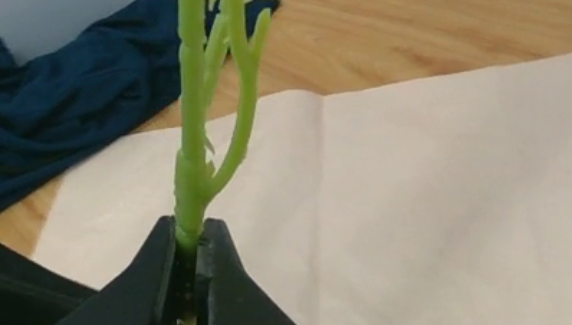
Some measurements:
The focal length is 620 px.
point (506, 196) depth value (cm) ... 43.4
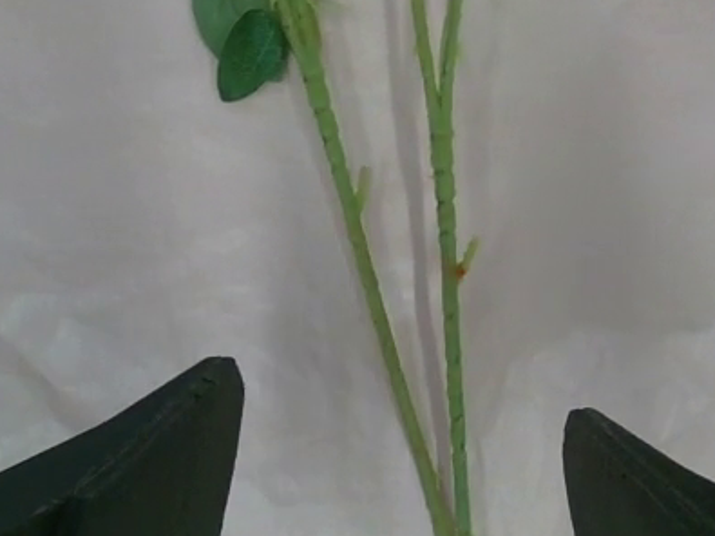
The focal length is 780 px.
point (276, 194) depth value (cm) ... 25.9
